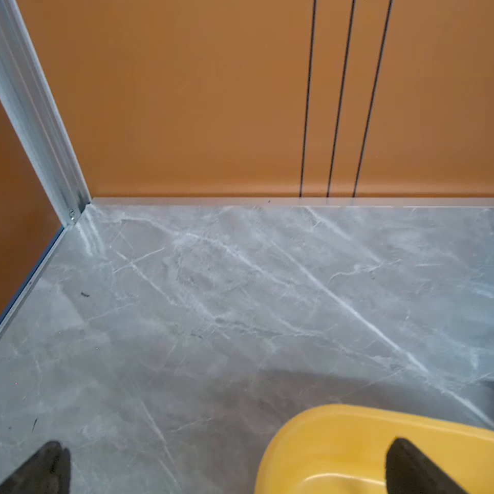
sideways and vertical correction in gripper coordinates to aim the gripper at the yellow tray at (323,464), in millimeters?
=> right: 66 millimeters, down: 127 millimeters
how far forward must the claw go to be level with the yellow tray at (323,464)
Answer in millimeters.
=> 87 millimeters
